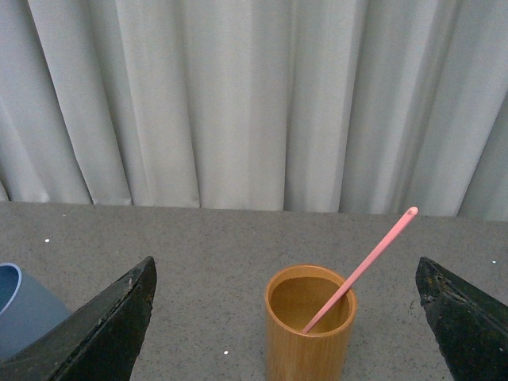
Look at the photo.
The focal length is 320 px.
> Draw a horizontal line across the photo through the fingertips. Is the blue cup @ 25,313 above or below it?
In the photo, the blue cup @ 25,313 is below the fingertips.
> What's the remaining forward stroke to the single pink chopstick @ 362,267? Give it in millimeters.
Around 133 millimetres forward.
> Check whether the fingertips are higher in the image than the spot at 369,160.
No.
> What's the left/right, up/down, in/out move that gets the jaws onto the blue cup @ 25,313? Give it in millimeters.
Looks like 223 millimetres left, 174 millimetres down and 121 millimetres forward.
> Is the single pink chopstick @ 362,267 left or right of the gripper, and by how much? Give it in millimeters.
Looks like 87 millimetres right.
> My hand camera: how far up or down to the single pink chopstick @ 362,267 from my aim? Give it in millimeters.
You need 125 millimetres down.
